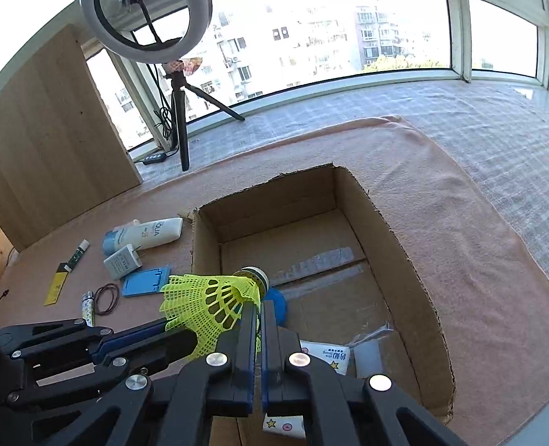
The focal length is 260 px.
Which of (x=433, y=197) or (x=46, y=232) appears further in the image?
(x=46, y=232)

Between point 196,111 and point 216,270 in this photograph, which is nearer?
point 216,270

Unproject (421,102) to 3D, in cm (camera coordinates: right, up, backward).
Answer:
(34.3, 28.3, -48.1)

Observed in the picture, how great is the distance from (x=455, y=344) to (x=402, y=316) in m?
0.07

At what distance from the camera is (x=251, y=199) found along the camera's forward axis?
28.5 centimetres

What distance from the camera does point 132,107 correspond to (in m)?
0.53

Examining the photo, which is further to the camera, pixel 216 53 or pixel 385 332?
pixel 216 53

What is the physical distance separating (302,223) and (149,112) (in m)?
0.44

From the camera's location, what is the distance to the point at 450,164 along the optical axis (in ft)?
1.04

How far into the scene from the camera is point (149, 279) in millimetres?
305

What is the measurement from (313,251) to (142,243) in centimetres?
23.8

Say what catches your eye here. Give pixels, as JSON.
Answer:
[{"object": "ring light", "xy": [145, 5]}]

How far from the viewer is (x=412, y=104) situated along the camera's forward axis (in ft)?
1.57

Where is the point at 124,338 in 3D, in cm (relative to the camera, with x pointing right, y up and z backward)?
(-7.9, -6.0, -11.0)

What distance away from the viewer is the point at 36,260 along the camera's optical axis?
0.44 meters

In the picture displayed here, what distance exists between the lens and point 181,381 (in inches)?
2.45

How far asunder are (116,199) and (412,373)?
0.59 meters

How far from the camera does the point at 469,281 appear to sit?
0.21m
